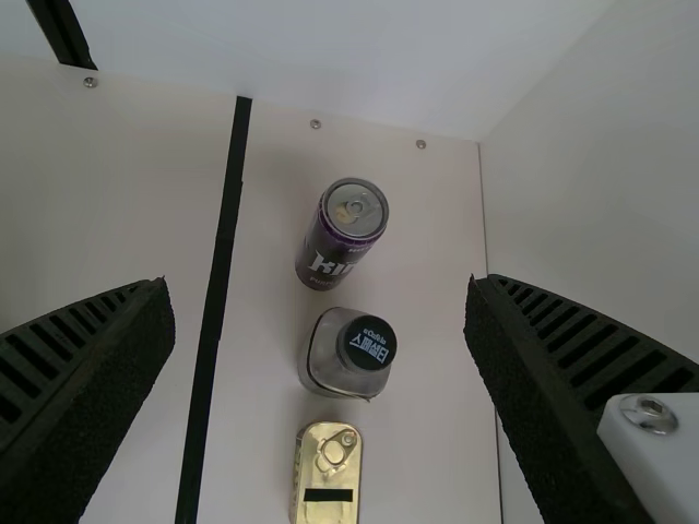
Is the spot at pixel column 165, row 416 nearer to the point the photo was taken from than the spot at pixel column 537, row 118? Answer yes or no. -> Yes.
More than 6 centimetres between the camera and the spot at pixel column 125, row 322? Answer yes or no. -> Yes.
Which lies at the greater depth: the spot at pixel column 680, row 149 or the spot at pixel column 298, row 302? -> The spot at pixel column 298, row 302.
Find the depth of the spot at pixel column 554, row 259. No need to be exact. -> 42 centimetres.
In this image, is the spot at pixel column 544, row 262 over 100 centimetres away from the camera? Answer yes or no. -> No.
